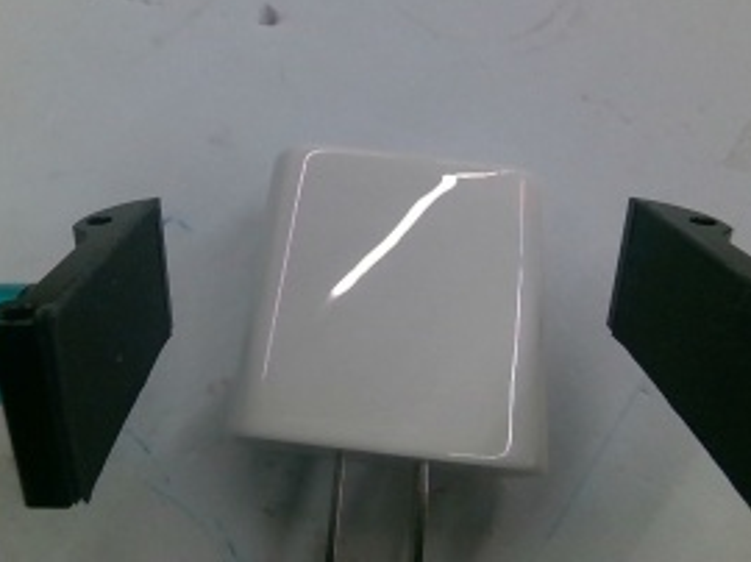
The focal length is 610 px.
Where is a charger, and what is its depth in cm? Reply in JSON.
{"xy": [396, 307], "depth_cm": 9.3}
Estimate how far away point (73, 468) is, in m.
0.07
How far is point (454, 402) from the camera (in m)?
0.09
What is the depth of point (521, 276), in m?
0.10
